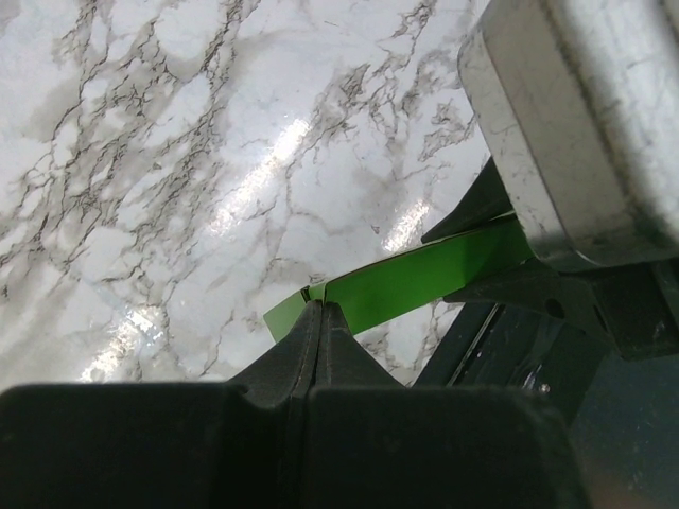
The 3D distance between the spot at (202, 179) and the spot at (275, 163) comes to 6.0cm.
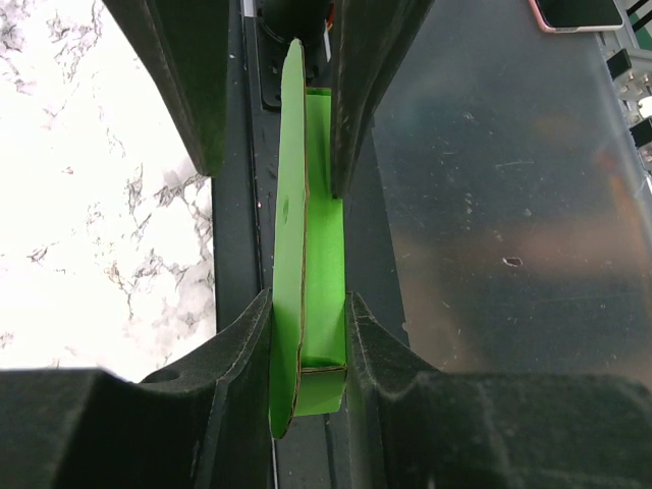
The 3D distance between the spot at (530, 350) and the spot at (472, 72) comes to 32.5cm.
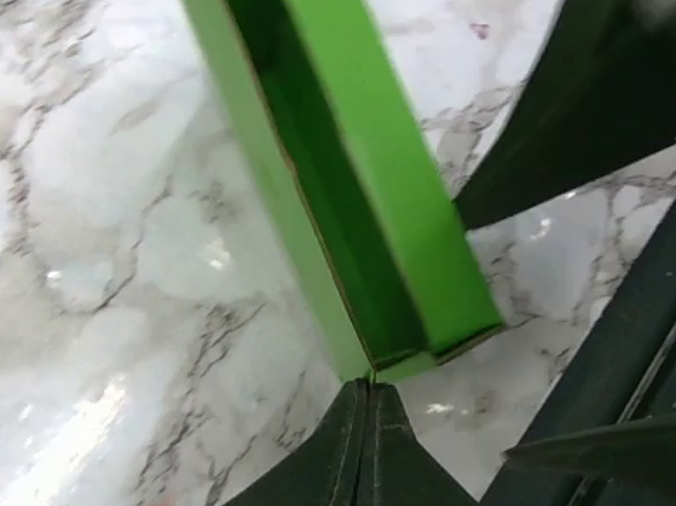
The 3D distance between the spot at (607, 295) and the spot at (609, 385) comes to 3.6cm.
